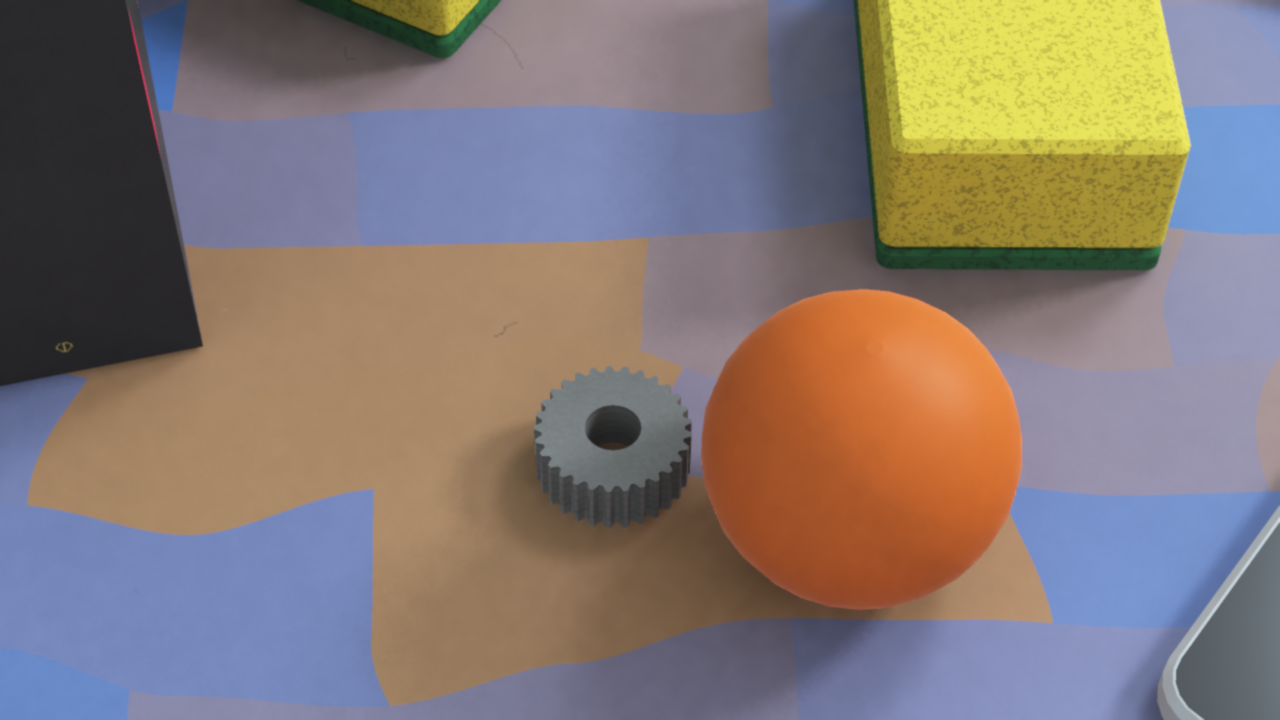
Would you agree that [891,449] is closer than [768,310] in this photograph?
Yes

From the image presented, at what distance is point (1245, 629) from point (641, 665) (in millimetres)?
108

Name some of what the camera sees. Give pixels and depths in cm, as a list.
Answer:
- ball (861, 449): 37.4 cm

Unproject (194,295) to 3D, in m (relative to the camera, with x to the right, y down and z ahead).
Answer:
(-0.091, -0.013, 0.461)

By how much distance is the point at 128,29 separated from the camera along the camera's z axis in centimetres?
38.5

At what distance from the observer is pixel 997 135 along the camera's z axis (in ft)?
1.441

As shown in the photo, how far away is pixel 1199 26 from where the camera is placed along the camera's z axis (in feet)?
1.684

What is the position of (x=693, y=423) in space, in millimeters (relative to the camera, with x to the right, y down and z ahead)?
(10, 12, 441)

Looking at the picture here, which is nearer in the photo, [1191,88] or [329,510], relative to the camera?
[329,510]

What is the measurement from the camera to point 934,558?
38.3 centimetres

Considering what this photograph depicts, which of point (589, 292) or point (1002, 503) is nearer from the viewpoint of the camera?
point (1002, 503)

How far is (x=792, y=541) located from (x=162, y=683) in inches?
4.58

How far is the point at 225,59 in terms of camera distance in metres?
0.504

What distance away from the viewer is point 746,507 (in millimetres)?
386

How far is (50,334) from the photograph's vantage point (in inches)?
17.20

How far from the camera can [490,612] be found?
41.3 cm

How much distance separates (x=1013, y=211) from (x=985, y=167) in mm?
15

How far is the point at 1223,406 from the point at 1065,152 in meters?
0.059
